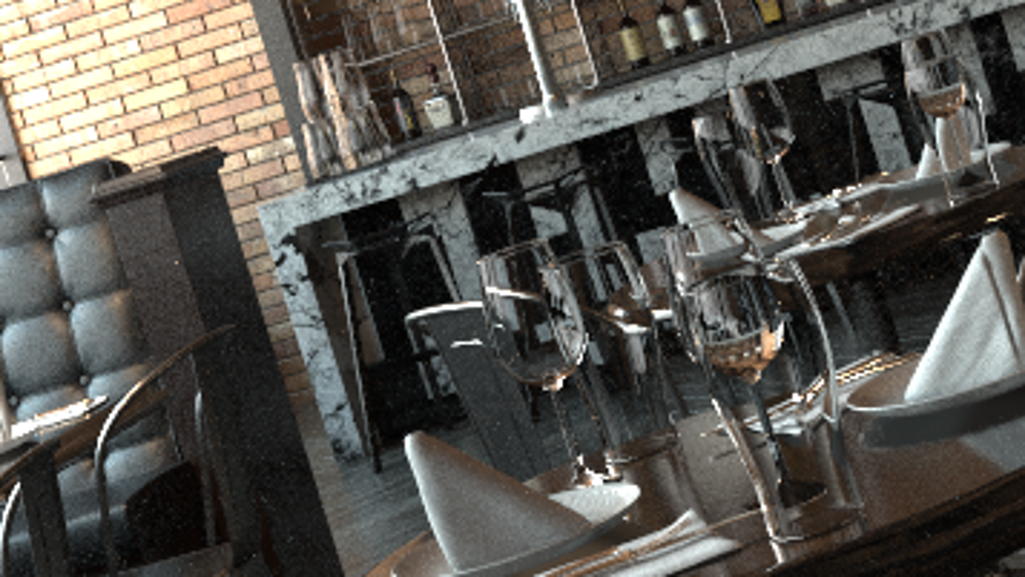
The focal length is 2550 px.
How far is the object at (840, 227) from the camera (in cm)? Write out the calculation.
Endpoints: (778, 248), (919, 207)
Real span: about 22.3 cm
Apparent span = sqrt((919 - 778)^2 + (248 - 207)^2) = 147 px
Depth = focal length * real span / apparent span = 2550 * 22.3 / 147 = 386.8 cm
